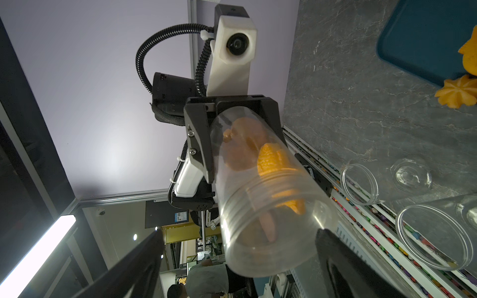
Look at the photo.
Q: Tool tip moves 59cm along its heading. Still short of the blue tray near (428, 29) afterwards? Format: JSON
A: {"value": false}
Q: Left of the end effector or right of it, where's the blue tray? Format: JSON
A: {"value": "right"}
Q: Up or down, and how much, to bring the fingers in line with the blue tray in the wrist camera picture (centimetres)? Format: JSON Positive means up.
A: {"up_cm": 12.3}
